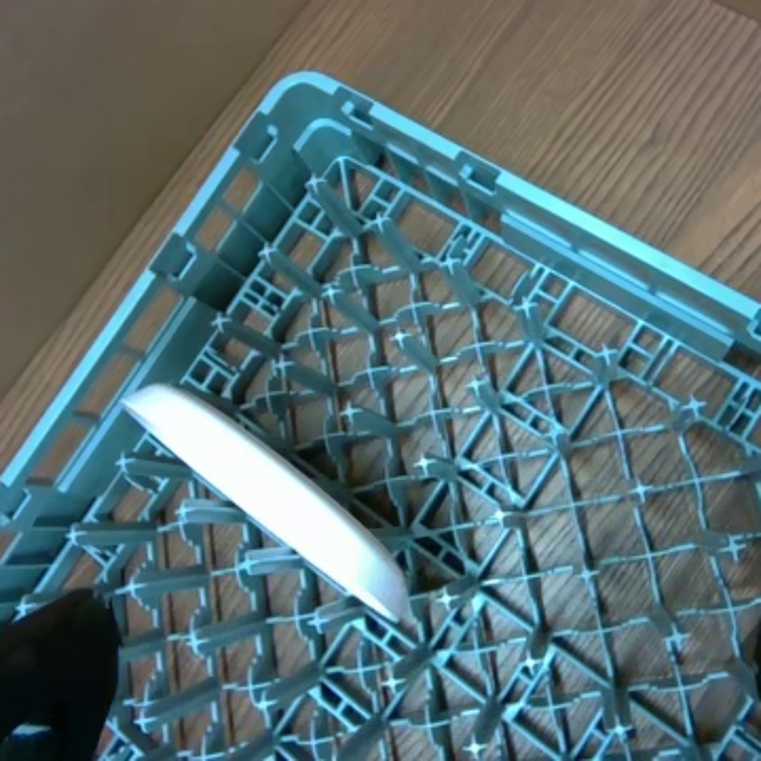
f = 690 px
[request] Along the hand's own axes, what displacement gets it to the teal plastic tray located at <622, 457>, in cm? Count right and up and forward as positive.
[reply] (11.7, -15.8, 30.8)
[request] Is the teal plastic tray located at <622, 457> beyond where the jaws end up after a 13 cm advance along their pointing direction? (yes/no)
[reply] yes
